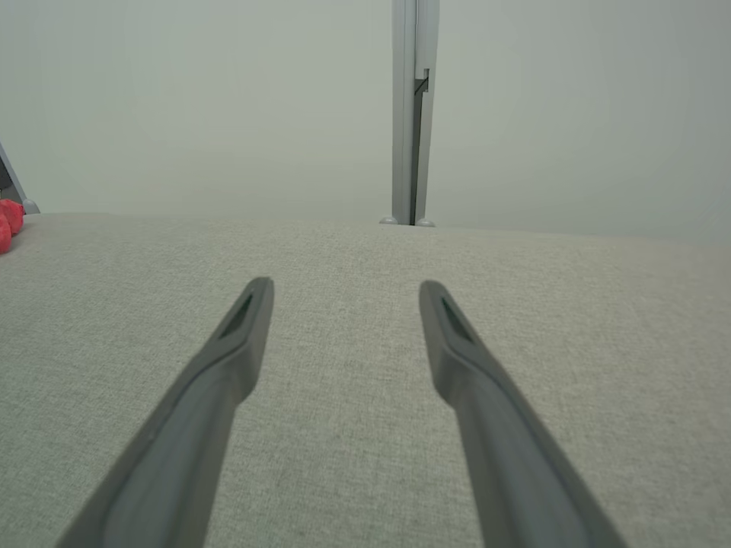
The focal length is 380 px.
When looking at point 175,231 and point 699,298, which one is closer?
point 699,298

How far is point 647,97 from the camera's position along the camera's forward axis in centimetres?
54.4

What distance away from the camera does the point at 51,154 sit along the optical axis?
0.842 m

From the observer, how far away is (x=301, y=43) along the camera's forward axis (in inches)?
24.04

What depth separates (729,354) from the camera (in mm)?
239

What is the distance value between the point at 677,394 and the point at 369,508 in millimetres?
185

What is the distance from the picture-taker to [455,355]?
8.0cm

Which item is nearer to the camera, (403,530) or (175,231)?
(403,530)

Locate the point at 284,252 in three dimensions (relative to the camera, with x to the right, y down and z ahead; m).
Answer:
(-0.081, -0.022, 0.368)

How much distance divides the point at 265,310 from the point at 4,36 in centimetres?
109.2

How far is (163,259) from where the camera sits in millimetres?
365

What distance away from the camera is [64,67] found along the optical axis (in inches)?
28.39

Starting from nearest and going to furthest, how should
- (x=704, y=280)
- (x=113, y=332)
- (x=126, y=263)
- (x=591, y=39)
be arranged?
(x=113, y=332) < (x=704, y=280) < (x=126, y=263) < (x=591, y=39)

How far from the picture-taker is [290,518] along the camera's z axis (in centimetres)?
16.3

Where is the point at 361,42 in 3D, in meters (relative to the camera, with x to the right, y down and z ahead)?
(-0.007, -0.375, 0.592)

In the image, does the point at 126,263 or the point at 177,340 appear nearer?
the point at 177,340

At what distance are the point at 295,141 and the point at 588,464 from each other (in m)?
0.666

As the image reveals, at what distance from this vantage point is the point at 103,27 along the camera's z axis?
0.663 metres

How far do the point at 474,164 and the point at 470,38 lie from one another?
19.2cm

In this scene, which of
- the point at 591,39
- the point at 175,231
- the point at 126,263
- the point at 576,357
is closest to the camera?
the point at 576,357

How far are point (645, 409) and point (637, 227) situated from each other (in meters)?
0.557

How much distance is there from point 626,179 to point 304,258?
56.2 cm

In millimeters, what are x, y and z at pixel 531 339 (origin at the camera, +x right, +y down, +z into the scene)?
(111, 44, 252)
